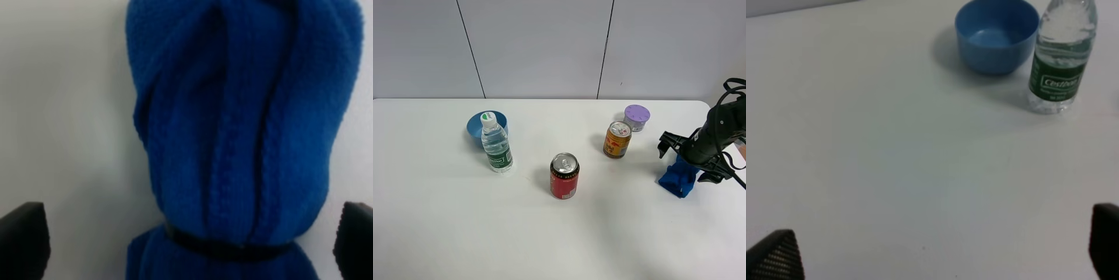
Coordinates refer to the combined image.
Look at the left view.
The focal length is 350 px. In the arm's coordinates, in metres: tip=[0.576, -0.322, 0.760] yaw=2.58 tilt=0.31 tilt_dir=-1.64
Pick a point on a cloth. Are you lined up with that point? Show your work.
Cloth: at (245, 133)
Spot straight below the gripper: (199, 232)
Offset right in the picture ≈ 0.015 m
Offset up in the picture ≈ 0.037 m
Picture right, in the arm's axes = (cos(yaw), sin(yaw)) = (cos(2.58), sin(2.58)) = (-0.846, 0.533)
Picture up, in the arm's axes = (-sin(yaw), cos(yaw)) = (-0.533, -0.846)
Move = offset right · picture right + offset up · picture up = 0.015 · (-0.846, 0.533) + 0.037 · (-0.533, -0.846) = (-0.032, -0.023) m
Goal = tip + move = (0.576, -0.322) + (-0.032, -0.023) = (0.544, -0.345) m
Length of the move = √((-0.032)² + (-0.023)²) = 0.039 m
Lined up (within 0.02 m)? 0.039 ≥ 0.02, so no
